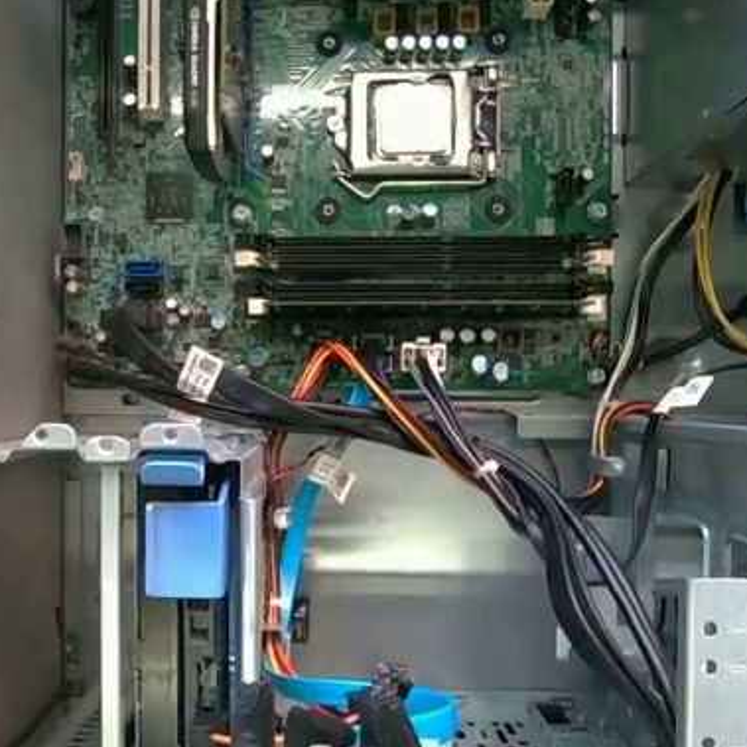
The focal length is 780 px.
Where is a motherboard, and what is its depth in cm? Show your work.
Pixel: (339, 131)
Edges: (66, 156), (610, 161)
Span in the image = √((610 - 66)² + (161 - 156)²) = 544 px
True span ≈ 24.1 cm
Depth = focal length · true span / span in the image = 780 · 24.1 / 544 = 34.6 cm
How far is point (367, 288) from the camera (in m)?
0.34
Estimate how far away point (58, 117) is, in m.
0.35
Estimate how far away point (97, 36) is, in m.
0.35
